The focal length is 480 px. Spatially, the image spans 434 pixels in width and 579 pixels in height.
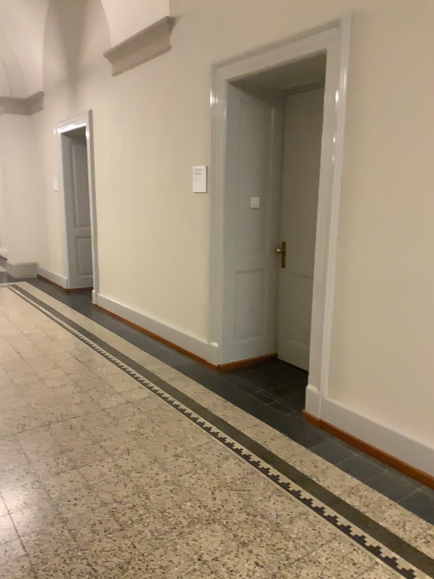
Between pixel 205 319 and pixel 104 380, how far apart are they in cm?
99

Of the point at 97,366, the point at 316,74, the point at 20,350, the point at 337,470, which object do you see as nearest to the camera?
the point at 337,470

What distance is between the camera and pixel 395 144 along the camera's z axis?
100 inches

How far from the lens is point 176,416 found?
3289mm

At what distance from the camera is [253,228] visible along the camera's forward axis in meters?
4.11

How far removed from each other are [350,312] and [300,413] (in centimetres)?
86

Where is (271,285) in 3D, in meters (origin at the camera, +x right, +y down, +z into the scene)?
(0.49, 0.02, 4.28)

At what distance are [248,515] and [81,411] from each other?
1530 mm

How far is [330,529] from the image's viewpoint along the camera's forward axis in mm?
2207

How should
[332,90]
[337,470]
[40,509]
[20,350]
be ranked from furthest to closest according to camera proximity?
[20,350], [332,90], [337,470], [40,509]

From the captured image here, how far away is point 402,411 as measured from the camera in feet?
8.75

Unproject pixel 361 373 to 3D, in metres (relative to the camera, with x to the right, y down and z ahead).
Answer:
(0.88, 0.54, 2.89)

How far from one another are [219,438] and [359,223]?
157 cm

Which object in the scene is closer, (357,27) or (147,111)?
(357,27)

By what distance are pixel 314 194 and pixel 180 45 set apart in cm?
179

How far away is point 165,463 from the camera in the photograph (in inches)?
107

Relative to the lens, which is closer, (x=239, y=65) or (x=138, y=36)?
(x=239, y=65)

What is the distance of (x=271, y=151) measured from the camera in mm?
4074

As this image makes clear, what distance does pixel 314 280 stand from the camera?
3119 mm

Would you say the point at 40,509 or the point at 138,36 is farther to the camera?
the point at 138,36

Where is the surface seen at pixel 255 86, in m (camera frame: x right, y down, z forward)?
(0.31, -1.57, 3.82)

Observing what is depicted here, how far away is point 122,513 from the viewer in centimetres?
230

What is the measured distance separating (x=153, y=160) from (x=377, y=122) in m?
2.62
